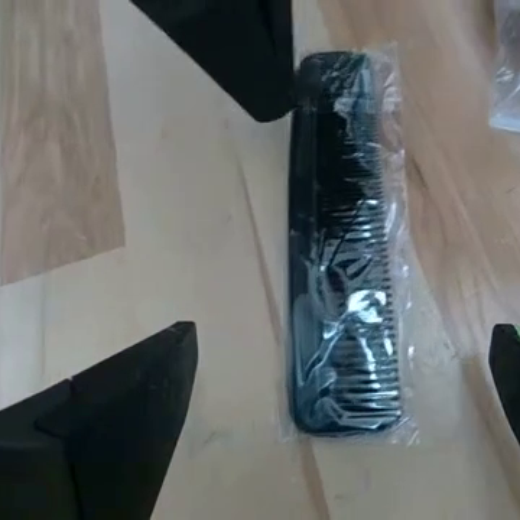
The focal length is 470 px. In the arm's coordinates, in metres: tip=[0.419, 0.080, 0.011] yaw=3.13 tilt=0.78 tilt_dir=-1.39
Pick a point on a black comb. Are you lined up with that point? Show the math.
Black comb: at (344, 377)
Going straight down, the gripper lands at: (353, 360)
Gap right in the image ≈ -0.003 m
Gap up in the image ≈ -0.005 m
Image right, in the arm's axes = (cos(yaw), sin(yaw)) = (cos(3.13), sin(3.13)) = (-1.000, 0.012)
Image up, in the arm's axes = (-sin(yaw), cos(yaw)) = (-0.012, -1.000)
Move = gap right × image right + gap up × image up = -0.003 × (-1.000, 0.012) + (-0.005) × (-0.012, -1.000) = (0.003, 0.005) m
Goal = tip + move = (0.419, 0.080) + (0.003, 0.005) = (0.422, 0.085) m
Length of the move = √(0.003² + 0.005²) = 0.006 m
Lined up (within 0.02 m)? 0.006 < 0.02, so yes
